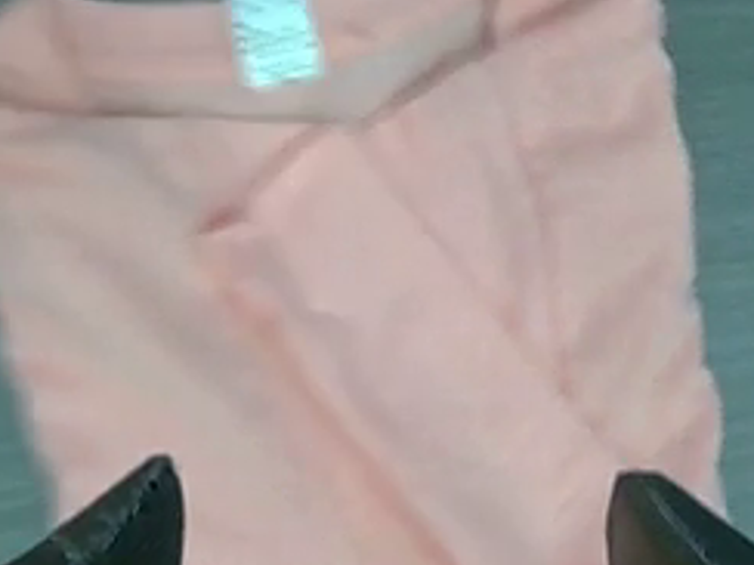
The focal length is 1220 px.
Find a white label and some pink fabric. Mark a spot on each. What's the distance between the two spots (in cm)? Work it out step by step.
White label: at (276, 38), depth: about 41.2 cm
Pink fabric: at (384, 288), depth: about 42.1 cm
Gap in the image plane: about 9.2 cm
Depth gap = 42.1 - 41.2 = 0.9 cm
Total distance = sqrt(gap in the image plane^2 + depth gap^2) = sqrt(9.2^2 + 0.9^2) = 9.2 cm
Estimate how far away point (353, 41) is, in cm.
41.9
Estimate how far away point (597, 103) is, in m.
0.44
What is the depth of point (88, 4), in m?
0.40
